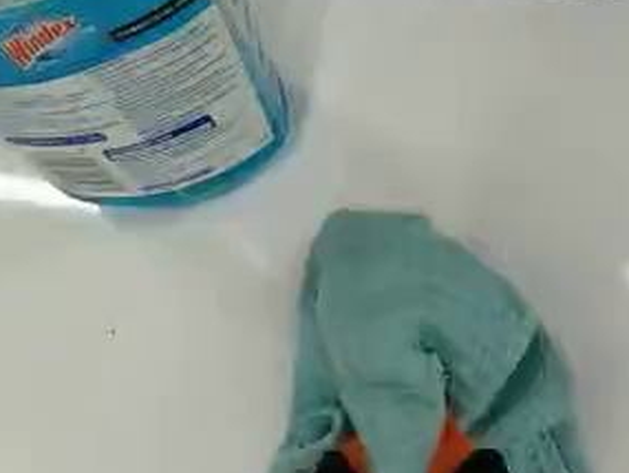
In this picture, how far from the camera is the nearby spray bottle at <129, 82>?
A: 200 millimeters
B: 378 millimeters

A: 200 millimeters

Find how much deeper point <140, 191> is than the green towel at <420, 286> in this image.
A: 101 millimeters
B: 54 millimeters

A: 101 millimeters

How much further from the lens than point <608, 412> is point <301, 171>?
A: 34 millimeters
B: 68 millimeters
C: 8 millimeters
D: 17 millimeters

B: 68 millimeters

Given point <281, 244> and point <9, 40>, return the one farther from the camera.
A: point <9, 40>
B: point <281, 244>

B: point <281, 244>

